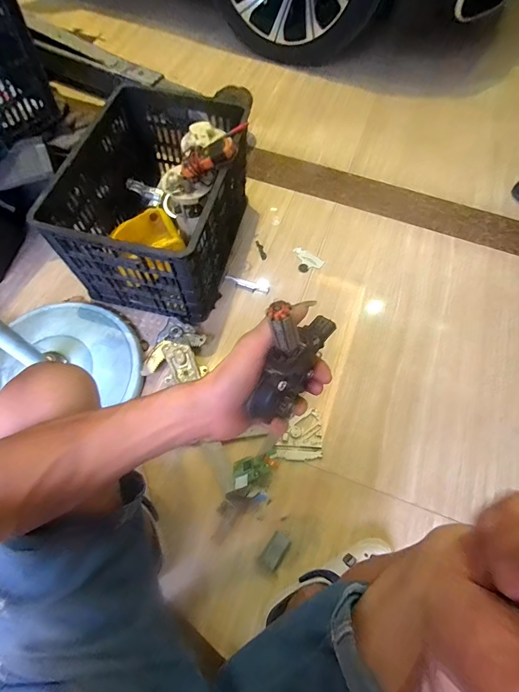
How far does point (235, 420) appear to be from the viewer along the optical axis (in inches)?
12.45

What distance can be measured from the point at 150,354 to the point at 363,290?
587 mm

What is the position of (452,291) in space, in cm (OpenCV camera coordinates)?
(52.8, -14.9, 92.9)

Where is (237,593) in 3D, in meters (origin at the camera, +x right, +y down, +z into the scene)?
(-0.041, 0.472, 0.649)

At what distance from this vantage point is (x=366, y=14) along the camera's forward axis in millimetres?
1151

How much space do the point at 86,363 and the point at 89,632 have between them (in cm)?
56.2

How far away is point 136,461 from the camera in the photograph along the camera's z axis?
304 millimetres

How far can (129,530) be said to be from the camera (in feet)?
1.288

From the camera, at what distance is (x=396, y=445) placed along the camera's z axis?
0.764m

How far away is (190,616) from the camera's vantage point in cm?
62.6

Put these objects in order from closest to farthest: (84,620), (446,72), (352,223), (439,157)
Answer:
(84,620) → (352,223) → (439,157) → (446,72)

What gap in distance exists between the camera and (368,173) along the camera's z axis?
3.690ft

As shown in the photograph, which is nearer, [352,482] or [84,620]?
[84,620]

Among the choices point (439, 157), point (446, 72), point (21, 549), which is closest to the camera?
point (21, 549)

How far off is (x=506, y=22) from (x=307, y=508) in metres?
2.062

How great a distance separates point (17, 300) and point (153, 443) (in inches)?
33.33

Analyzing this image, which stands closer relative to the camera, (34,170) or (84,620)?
(84,620)

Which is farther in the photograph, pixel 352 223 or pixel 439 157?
pixel 439 157

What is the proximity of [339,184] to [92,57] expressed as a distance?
97.7cm

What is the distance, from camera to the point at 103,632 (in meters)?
0.353

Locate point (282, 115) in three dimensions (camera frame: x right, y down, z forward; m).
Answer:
(0.084, -0.844, 1.245)

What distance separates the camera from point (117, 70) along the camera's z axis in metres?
1.159

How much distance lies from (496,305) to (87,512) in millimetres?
1030
